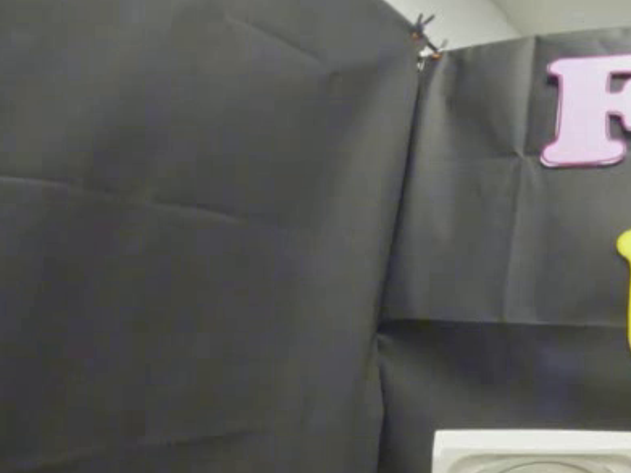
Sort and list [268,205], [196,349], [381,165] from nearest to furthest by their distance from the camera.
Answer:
[196,349], [268,205], [381,165]

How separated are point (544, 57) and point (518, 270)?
675 millimetres

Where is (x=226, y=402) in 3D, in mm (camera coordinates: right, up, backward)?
(-169, -301, -850)

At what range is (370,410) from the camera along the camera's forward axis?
1067mm

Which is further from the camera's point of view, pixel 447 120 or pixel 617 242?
pixel 447 120

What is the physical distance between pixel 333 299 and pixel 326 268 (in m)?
0.072

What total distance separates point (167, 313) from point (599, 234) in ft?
2.658

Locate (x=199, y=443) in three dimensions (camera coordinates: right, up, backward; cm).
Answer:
(-22.0, -35.6, -79.4)

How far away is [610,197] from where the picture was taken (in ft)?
2.995

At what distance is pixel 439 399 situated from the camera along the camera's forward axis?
1.004 meters

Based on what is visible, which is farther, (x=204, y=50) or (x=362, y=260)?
(x=362, y=260)

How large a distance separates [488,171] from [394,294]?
0.387 metres

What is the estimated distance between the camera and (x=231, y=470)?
0.815 meters

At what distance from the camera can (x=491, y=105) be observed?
122.6 centimetres

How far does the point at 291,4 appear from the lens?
109.3cm

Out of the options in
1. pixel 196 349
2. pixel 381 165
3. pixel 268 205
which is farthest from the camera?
pixel 381 165

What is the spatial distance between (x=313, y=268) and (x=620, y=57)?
2.954ft

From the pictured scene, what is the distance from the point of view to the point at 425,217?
3.988 ft

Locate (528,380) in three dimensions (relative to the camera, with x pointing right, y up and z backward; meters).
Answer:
(0.403, -0.313, -0.890)

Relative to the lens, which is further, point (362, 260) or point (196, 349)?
point (362, 260)

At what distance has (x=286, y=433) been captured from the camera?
2.985ft

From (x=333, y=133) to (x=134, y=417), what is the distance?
2.470 ft

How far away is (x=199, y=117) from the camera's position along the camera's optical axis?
35.92 inches
